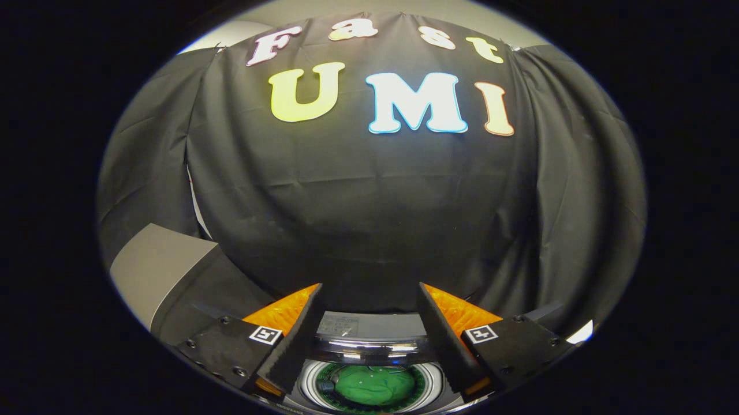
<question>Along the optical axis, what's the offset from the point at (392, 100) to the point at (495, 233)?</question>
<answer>About 23.8 cm.</answer>
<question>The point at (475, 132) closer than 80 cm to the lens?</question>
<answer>Yep</answer>
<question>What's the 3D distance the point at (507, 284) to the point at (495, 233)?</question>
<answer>Around 33.0 cm, point to point.</answer>
